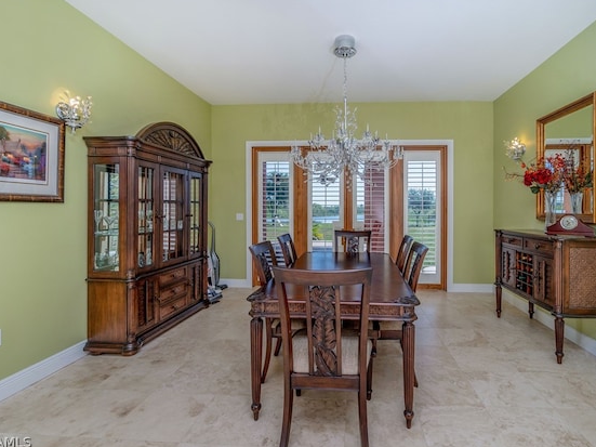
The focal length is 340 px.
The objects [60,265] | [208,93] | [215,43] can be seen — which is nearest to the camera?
[60,265]

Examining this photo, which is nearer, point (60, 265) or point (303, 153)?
point (60, 265)

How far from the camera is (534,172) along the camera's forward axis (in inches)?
129

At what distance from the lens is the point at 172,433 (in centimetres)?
192

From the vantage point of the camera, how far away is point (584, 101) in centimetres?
300

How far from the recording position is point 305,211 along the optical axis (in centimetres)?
533

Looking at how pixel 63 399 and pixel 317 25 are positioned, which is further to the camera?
pixel 317 25

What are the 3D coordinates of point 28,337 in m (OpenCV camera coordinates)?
(-1.93, 0.81, 2.46)

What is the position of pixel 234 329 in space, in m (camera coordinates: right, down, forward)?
(-0.67, 1.11, 3.57)

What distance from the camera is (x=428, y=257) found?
206 inches

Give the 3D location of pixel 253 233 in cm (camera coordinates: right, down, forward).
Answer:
(-70, 15, 540)

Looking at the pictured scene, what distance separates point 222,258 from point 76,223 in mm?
2745

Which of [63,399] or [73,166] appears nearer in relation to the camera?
[63,399]

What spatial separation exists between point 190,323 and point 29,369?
1.50 metres

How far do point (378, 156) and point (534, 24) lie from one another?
5.71 feet

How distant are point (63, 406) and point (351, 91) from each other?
442 cm

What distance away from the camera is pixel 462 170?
198 inches

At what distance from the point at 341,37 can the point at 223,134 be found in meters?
2.78

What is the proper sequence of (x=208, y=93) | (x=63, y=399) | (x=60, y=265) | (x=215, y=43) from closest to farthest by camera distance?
1. (x=63, y=399)
2. (x=60, y=265)
3. (x=215, y=43)
4. (x=208, y=93)

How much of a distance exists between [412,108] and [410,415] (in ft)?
14.3

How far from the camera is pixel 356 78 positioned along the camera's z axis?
13.6 feet

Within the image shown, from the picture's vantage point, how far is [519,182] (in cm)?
422

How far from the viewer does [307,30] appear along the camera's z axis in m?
3.02
